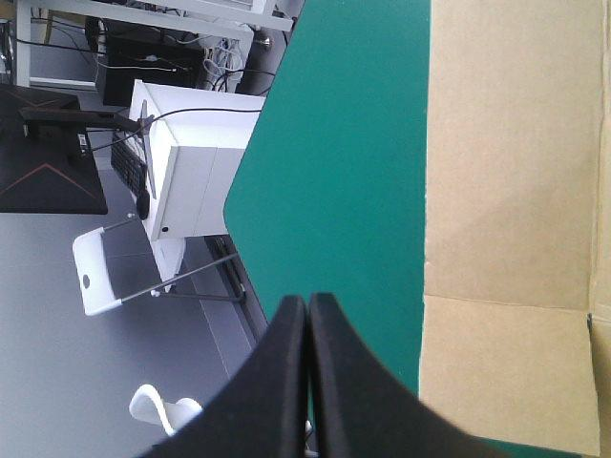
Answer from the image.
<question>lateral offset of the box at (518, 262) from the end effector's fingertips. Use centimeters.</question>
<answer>right by 13.6 cm</answer>
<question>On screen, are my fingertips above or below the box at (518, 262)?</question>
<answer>below</answer>
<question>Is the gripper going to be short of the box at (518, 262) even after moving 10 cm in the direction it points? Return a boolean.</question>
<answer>true</answer>
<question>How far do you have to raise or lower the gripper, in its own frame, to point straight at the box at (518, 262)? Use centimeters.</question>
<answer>down by 6.8 cm</answer>
